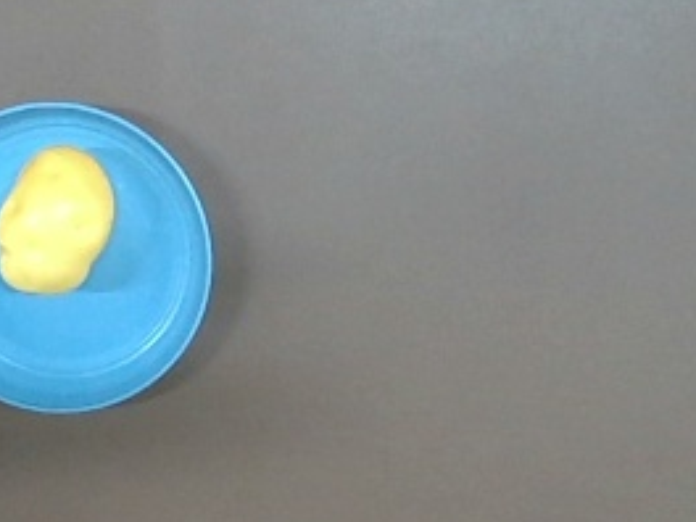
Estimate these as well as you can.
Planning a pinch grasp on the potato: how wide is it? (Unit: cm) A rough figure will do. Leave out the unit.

6

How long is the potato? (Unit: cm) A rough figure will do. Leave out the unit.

9

